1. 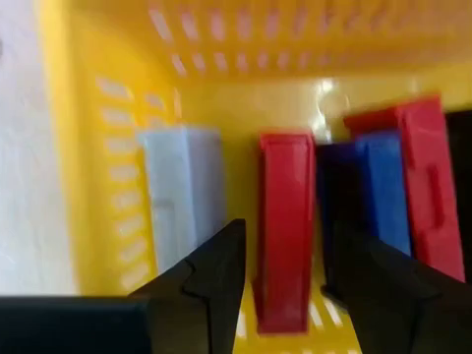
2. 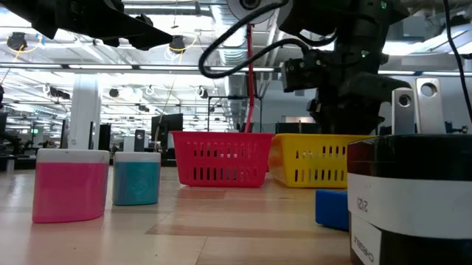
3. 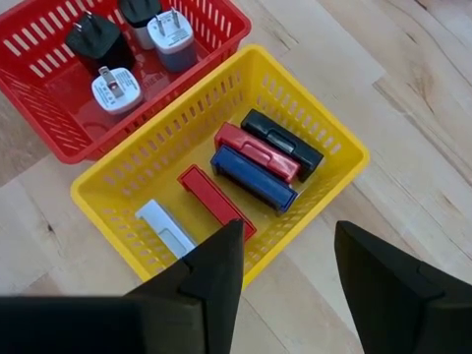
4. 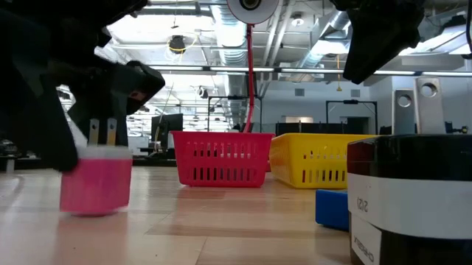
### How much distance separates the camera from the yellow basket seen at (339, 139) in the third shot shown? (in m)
roughly 0.210 m

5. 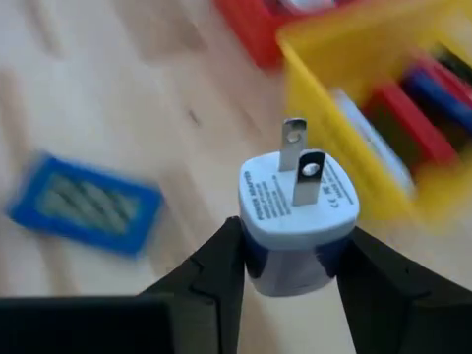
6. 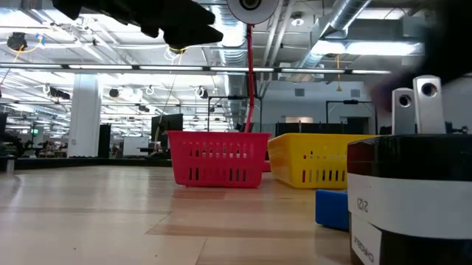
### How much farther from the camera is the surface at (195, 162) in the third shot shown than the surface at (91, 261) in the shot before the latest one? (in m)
0.095 m

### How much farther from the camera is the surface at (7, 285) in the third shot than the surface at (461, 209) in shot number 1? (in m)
0.136 m

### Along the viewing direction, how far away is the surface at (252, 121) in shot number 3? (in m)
roughly 0.228 m

